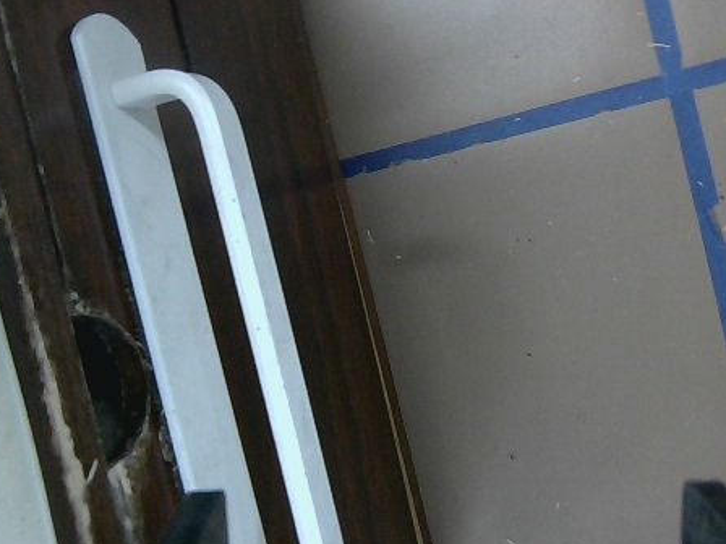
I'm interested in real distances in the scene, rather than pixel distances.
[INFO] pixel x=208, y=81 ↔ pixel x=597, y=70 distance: 0.19 m
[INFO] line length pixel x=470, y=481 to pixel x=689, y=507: 0.24 m
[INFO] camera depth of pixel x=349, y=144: 0.37 m
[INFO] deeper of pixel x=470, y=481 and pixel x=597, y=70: pixel x=470, y=481
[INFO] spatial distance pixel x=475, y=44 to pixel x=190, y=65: 0.14 m
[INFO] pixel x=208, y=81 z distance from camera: 0.21 m
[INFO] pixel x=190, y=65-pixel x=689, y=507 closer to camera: pixel x=689, y=507
